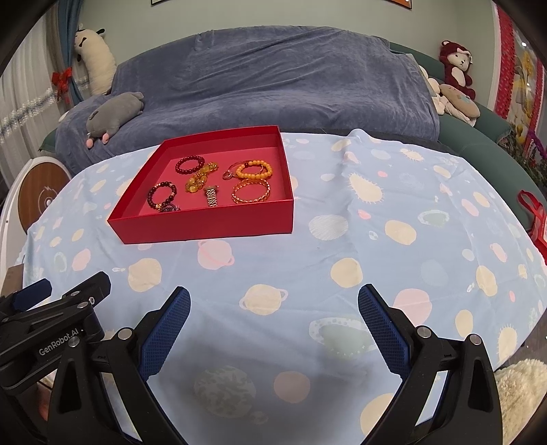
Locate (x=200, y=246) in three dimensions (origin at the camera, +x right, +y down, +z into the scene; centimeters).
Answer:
(-9.0, 2.0, 24.4)

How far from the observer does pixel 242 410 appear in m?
0.123

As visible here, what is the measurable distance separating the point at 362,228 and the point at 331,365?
163 mm

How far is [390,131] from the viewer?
2.836ft

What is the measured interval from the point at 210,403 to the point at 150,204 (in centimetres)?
29.2

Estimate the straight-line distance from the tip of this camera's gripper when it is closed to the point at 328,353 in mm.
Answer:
86

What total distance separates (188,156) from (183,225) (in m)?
0.245

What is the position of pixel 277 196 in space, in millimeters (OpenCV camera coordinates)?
(4, -49, 300)

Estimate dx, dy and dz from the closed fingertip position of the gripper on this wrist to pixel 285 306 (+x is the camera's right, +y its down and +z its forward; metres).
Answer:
(0.009, 0.035, 0.060)

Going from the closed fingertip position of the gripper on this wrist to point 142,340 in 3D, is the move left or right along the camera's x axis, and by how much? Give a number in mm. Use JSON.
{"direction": "left", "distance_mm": 49}

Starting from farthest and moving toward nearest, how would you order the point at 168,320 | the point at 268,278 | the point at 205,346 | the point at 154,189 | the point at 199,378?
the point at 154,189 → the point at 268,278 → the point at 205,346 → the point at 199,378 → the point at 168,320

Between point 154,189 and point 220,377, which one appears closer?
point 220,377

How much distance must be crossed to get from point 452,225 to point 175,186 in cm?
46.5

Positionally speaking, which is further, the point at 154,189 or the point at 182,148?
the point at 182,148

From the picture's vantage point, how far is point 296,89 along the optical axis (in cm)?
100.0

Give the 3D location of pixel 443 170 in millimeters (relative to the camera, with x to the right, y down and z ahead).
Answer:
(390, -139, 361)

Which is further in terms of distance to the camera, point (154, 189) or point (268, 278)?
point (154, 189)

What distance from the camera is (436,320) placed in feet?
0.520

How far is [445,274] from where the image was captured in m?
0.194

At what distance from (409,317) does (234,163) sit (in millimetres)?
363

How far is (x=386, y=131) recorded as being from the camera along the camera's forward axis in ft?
2.838

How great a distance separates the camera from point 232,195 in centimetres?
29.4

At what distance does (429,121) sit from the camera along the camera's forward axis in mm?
840

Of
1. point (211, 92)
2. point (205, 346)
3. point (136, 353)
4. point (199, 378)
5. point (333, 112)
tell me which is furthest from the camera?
point (211, 92)

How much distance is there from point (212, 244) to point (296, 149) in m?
0.270

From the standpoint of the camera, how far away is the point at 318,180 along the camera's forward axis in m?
0.327

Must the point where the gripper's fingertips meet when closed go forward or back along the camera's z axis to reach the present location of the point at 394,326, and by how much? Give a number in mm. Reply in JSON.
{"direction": "back", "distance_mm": 60}
